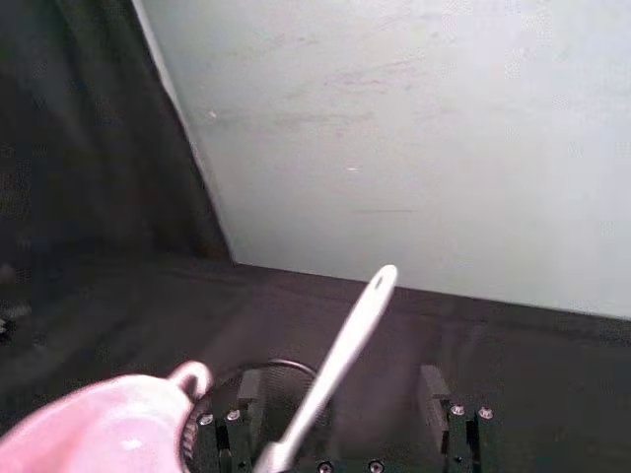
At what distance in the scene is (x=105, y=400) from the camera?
0.315m

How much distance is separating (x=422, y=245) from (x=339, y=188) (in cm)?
20.5

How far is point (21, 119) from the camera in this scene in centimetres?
77.0

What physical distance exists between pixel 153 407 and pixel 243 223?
0.728 metres

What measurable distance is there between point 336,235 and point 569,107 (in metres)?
0.488

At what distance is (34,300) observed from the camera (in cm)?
65.1

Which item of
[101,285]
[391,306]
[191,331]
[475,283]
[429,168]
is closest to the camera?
[391,306]

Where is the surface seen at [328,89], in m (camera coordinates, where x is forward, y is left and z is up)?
(0.713, -0.026, 0.273)

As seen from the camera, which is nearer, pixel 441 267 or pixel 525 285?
pixel 525 285

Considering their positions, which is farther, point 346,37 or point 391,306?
point 346,37

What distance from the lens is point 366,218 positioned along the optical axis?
0.816 m

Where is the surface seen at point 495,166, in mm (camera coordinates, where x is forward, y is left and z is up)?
(640, -299, 118)

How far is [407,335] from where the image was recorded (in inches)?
15.53

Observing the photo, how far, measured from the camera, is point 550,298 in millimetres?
710

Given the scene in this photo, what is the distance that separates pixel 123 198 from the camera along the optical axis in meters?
0.920

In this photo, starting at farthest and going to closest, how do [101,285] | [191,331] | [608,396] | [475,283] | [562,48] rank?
[475,283] > [101,285] > [562,48] > [191,331] > [608,396]

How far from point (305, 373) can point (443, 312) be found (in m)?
0.209

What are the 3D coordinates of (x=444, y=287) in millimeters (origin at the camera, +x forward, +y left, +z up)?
(807, -269, -104)

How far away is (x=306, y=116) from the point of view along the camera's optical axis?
2.509ft

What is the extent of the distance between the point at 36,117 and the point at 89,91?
11.5cm

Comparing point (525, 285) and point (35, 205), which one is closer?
point (525, 285)

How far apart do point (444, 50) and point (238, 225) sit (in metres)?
0.645

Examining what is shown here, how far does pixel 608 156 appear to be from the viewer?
21.99 inches
